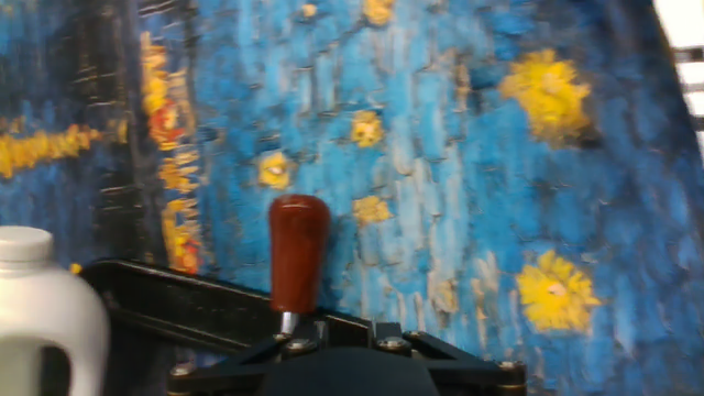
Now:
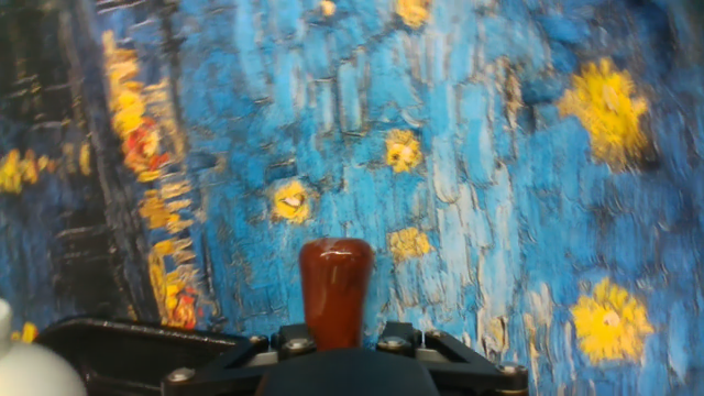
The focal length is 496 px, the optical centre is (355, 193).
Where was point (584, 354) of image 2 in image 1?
[530, 321]
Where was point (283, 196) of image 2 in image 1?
[268, 165]
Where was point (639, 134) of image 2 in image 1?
[580, 116]
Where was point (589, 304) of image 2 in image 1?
[534, 273]
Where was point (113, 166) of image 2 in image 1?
[142, 137]
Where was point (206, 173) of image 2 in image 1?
[210, 144]
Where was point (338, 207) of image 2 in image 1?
[311, 176]
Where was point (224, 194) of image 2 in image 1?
[223, 162]
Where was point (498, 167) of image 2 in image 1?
[448, 145]
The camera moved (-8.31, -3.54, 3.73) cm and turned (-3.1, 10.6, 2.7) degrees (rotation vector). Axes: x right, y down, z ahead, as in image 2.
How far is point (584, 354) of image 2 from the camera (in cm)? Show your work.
In image 1: (530, 321)
Lens distortion: small
Without the rotation = (530, 321) rotated by (3.1, -10.6, -2.7) degrees = (435, 282)
Disparity in x = 435 - 584 = -149 px
Pixels from centre = 435 - 355 = 80 px
Depth = (focal length · move right - pixels from centre · move ahead) / disparity = (496 · (-8.31) - 80 · 3.73) / (-149) = (-4121.76 - 298.4) / (-149) = -4420.16 / (-149) = 29.7 cm
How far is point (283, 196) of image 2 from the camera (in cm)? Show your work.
In image 1: (268, 165)
Lens distortion: small
Without the rotation = (268, 165) rotated by (3.1, -10.6, -2.7) degrees = (166, 142)
Disparity in x = 166 - 283 = -117 px
Pixels from centre = 166 - 355 = -189 px
Depth = (focal length · move right - pixels from centre · move ahead) / disparity = (496 · (-8.31) - (-189) · 3.73) / (-117) = (-4121.76 - (-704.97)) / (-117) = -3416.79 / (-117) = 29.2 cm
